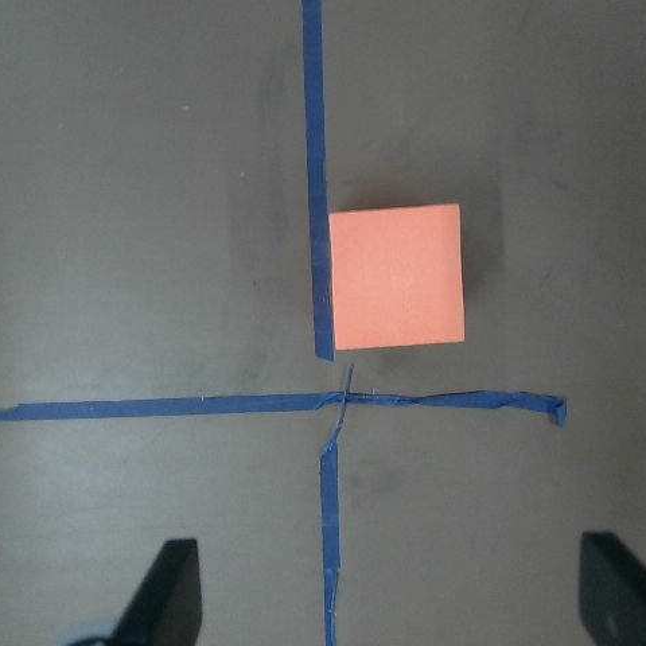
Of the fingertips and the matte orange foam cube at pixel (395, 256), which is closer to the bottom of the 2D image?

The fingertips.

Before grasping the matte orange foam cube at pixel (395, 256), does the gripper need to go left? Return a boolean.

False

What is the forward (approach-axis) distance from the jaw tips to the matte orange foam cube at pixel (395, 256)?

About 12.8 centimeters.

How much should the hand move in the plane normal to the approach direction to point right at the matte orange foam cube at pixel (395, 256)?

Right: 1.2 centimeters; up: 7.6 centimeters.

